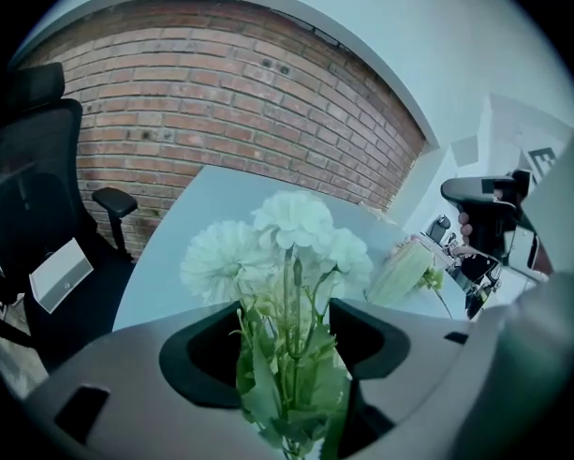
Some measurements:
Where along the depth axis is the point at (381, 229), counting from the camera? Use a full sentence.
The z-distance from the camera to the point at (381, 229) is 0.608 metres.
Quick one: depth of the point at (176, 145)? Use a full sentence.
Measured from the camera, the point at (176, 145) is 0.414 metres away.
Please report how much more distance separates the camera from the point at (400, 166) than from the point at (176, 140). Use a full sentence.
The depth gap between the point at (176, 140) and the farther point at (400, 166) is 0.373 metres.
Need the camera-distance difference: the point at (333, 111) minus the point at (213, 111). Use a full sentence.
The additional distance from the camera to the point at (333, 111), beyond the point at (213, 111), is 0.105 metres.
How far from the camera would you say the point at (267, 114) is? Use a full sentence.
The depth of the point at (267, 114) is 0.454 metres.
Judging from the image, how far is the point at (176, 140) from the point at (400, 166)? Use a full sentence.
The segment joining the point at (176, 140) and the point at (400, 166) has a length of 1.259 metres.
